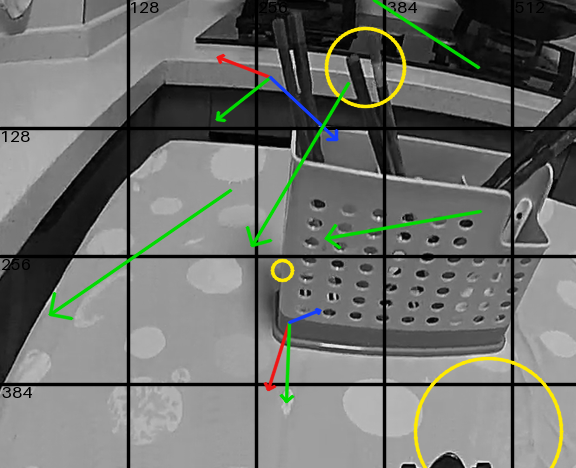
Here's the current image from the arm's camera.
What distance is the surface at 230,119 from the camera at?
84.3 cm
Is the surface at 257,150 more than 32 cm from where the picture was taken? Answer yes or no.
yes
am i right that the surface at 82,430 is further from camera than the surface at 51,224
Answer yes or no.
no
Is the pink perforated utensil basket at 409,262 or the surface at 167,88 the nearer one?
the pink perforated utensil basket at 409,262
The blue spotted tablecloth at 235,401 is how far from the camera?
34.0 cm
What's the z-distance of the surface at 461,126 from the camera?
80.8 cm
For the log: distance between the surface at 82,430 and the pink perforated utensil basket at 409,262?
23.9 cm
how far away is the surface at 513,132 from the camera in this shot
80.3 cm
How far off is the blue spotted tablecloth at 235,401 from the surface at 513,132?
66.8 cm
